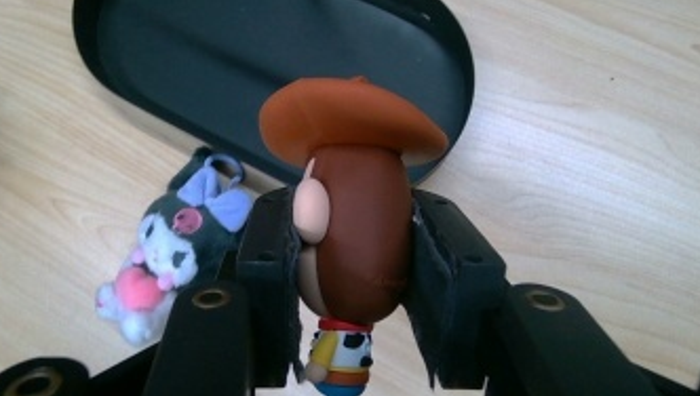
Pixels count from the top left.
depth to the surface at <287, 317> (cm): 7.7
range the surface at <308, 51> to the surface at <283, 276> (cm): 28.1
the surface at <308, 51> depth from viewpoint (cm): 33.0
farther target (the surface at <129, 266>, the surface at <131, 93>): surface at <131, 93>
